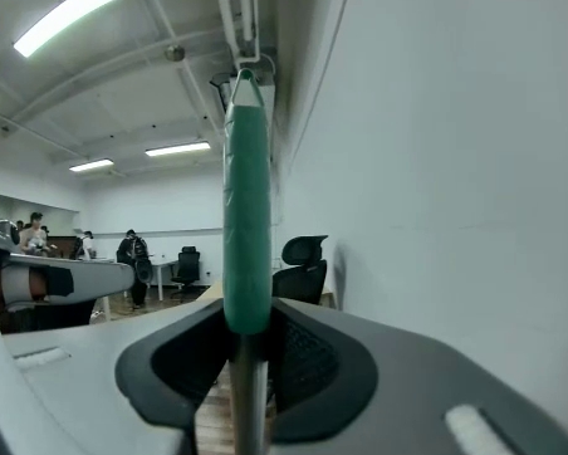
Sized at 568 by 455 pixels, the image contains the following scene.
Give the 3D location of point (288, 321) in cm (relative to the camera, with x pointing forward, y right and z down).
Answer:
(8.6, 0.3, 4.4)

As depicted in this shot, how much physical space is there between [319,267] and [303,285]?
0.149 m

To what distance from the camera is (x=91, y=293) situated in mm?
91

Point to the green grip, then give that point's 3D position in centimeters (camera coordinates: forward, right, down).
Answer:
[246, 205], at (8.7, -1.7, -1.0)

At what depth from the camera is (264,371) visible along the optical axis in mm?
92

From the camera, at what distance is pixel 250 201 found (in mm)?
88

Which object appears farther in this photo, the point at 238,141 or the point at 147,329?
the point at 238,141

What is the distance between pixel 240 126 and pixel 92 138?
15.372ft

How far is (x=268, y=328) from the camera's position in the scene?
0.302 feet

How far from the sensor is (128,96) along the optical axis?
185.2cm

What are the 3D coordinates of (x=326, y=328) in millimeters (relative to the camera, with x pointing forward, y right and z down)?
(76, 18, 42)

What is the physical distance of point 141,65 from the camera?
1.483 metres

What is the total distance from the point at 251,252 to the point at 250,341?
0.046m

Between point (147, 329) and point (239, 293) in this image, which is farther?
point (239, 293)

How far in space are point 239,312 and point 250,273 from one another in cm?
2.0

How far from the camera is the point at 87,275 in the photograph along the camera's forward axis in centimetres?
9.1

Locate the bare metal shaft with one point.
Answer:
[249, 425]

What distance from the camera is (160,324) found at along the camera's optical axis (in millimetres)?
64

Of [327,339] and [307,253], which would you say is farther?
[307,253]
